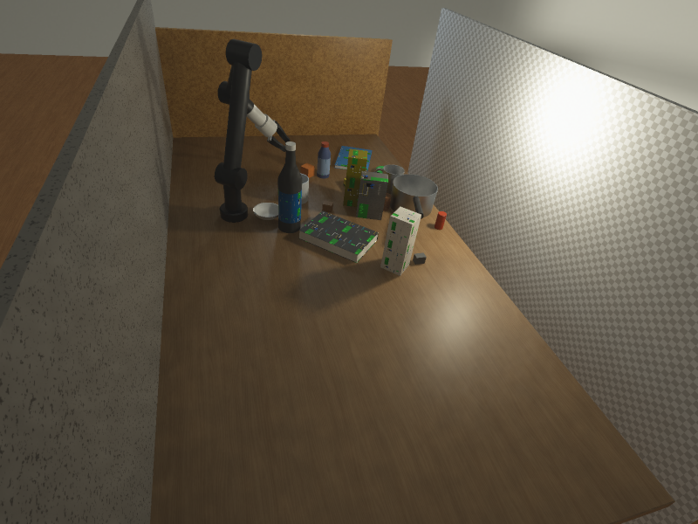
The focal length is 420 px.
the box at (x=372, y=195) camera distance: 148 centimetres.
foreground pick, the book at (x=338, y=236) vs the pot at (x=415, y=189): The book.
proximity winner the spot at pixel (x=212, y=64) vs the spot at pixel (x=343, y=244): The spot at pixel (x=343, y=244).
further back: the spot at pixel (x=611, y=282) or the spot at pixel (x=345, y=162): The spot at pixel (x=345, y=162).
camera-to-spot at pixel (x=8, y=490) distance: 31 centimetres.
